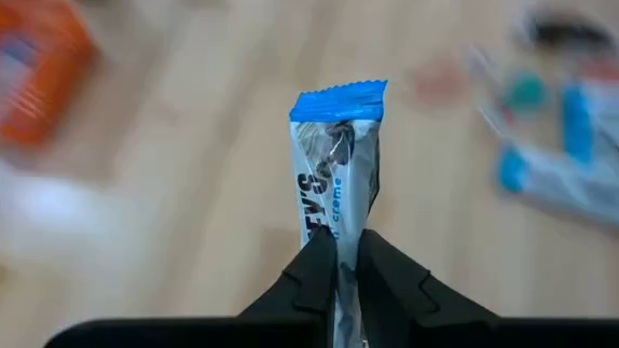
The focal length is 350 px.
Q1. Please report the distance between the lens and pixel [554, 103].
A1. 26 centimetres

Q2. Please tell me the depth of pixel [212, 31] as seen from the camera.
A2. 35 centimetres

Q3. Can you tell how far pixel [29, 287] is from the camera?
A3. 27 centimetres

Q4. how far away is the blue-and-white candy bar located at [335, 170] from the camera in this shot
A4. 10 centimetres

